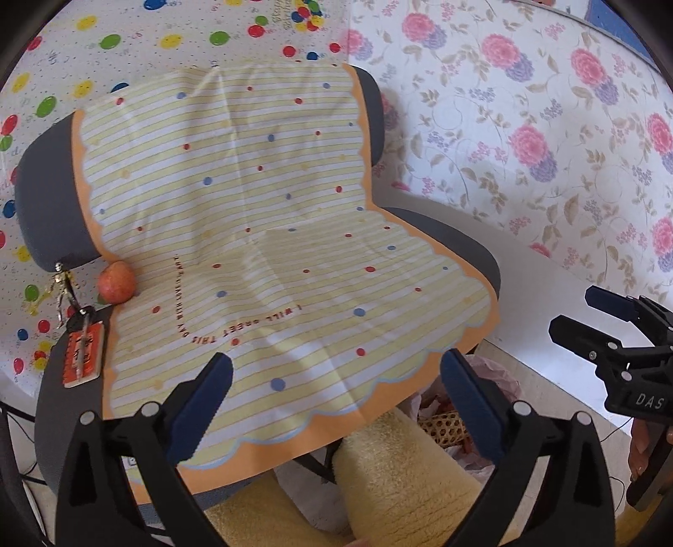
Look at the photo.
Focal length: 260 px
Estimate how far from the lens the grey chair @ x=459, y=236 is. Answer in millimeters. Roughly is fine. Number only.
473
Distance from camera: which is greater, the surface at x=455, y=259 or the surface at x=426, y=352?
surface at x=455, y=259
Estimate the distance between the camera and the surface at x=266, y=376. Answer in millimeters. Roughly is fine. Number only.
243
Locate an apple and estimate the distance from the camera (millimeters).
x=117, y=282, 311 mm
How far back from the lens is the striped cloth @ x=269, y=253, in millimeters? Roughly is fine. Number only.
423
